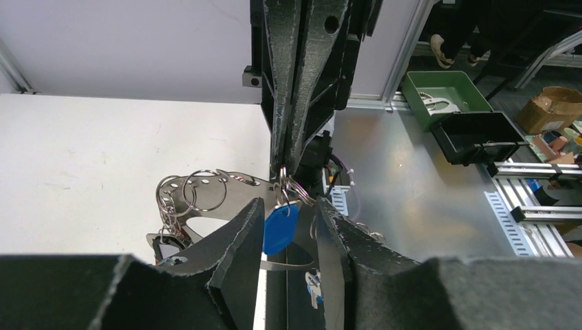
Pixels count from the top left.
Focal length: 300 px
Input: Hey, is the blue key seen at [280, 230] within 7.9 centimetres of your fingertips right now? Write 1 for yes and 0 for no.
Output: 1
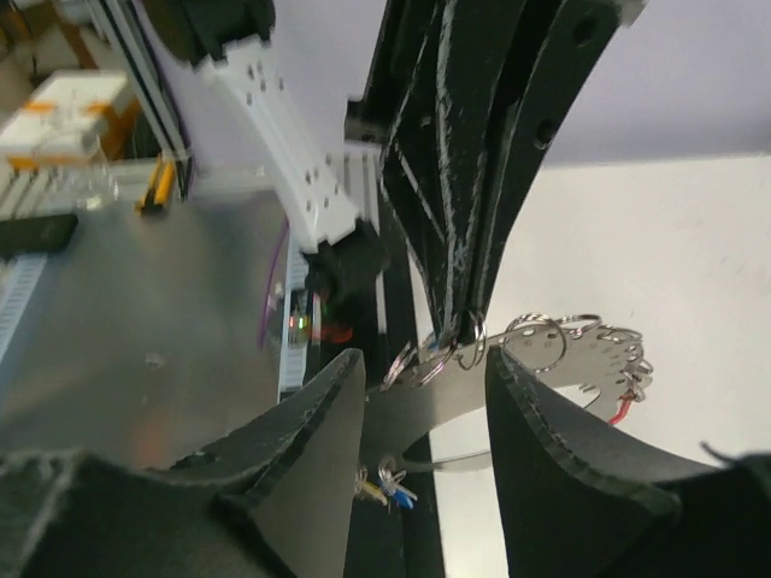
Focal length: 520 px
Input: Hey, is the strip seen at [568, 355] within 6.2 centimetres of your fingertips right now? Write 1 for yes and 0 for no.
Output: 0
